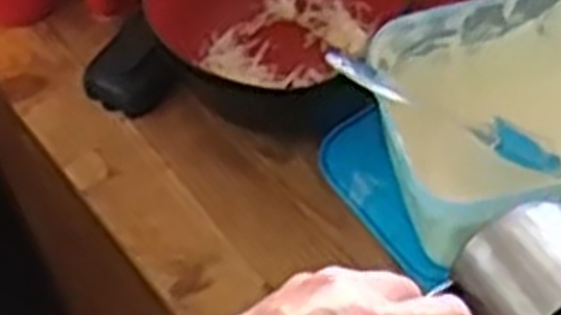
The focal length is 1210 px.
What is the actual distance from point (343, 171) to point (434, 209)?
0.378ft

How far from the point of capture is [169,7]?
78.6 centimetres

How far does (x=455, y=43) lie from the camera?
74.0 cm

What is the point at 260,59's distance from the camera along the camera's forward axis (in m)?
0.802

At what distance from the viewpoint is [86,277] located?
1095 millimetres

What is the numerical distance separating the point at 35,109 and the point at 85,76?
40mm

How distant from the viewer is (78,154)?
2.661 ft

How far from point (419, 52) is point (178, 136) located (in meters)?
0.169

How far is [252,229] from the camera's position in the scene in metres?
0.743

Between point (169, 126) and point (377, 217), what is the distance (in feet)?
0.504

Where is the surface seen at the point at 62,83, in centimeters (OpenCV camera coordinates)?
(-14.5, -4.9, 82.1)

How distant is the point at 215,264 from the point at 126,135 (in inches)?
4.82

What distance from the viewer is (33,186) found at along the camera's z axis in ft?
3.458

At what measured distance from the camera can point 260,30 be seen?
2.699 ft

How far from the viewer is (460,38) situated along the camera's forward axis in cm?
73.6

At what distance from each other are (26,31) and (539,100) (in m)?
0.362

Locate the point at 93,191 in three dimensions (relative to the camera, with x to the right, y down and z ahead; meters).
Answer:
(-0.118, 0.022, 0.776)

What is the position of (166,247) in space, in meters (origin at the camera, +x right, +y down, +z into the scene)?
(-0.070, 0.055, 0.750)

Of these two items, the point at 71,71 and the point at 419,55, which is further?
the point at 71,71
